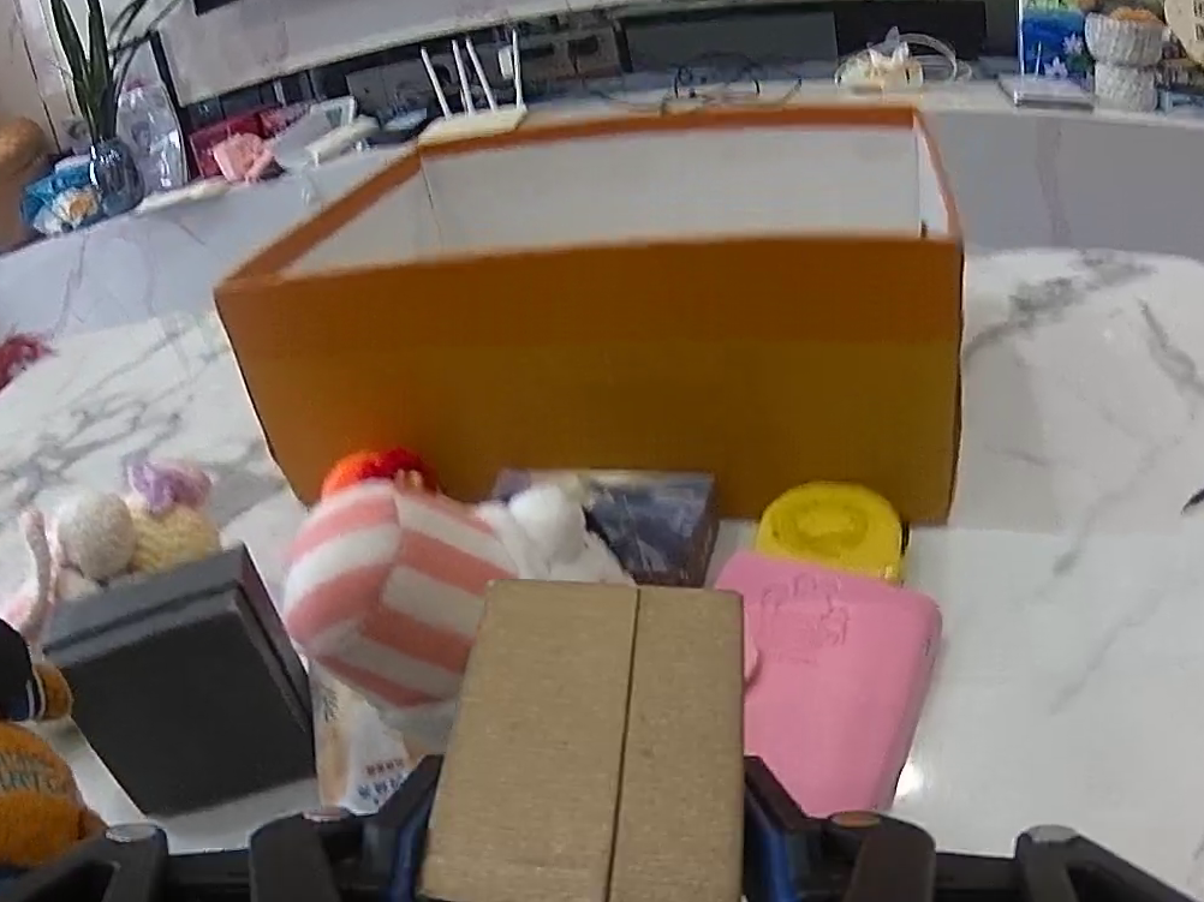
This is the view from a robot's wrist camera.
**Question:** Someone sharing the camera's viewpoint is told to glance toward the yellow case seen at (833, 529). With 12 o'clock straight ahead, should they glance nearer 3 o'clock or 9 o'clock?
**Answer:** 3 o'clock

**Question:** At the same range, which of the yellow case seen at (833, 529) or the open orange box seen at (609, 353) would return fewer points to a depth camera?
**Answer:** the yellow case

**Question:** If each had a box made to fit it snugly and you swapped their boxes, which would not fit in its new box, the yellow case seen at (833, 529) or the open orange box seen at (609, 353)?
**Answer:** the open orange box

